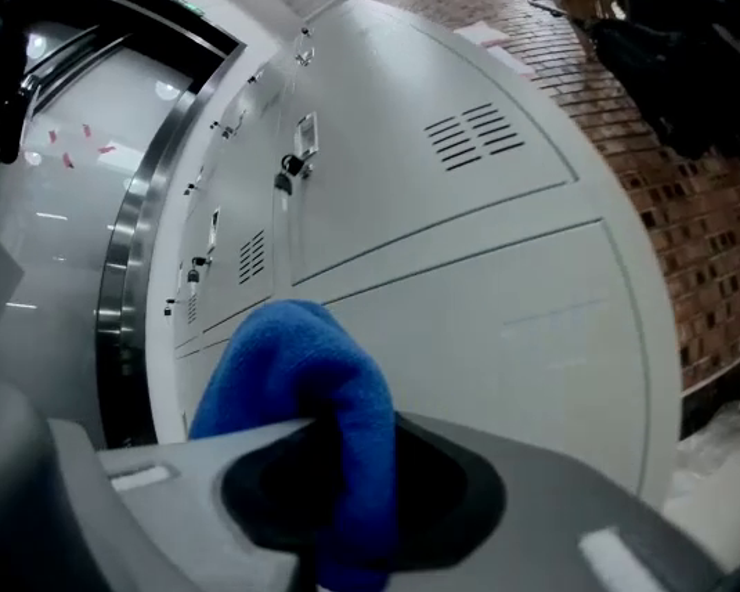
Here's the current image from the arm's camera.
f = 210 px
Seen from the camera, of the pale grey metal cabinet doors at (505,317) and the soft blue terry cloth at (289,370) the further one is the pale grey metal cabinet doors.
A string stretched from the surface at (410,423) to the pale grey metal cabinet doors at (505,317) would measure 0.083 meters.
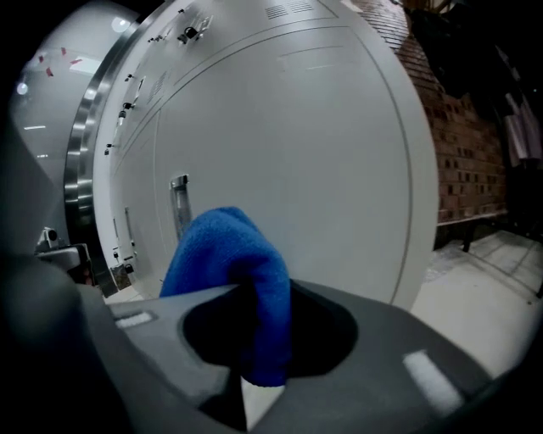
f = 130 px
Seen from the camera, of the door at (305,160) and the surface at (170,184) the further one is the surface at (170,184).
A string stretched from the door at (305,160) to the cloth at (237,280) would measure 0.101 meters.
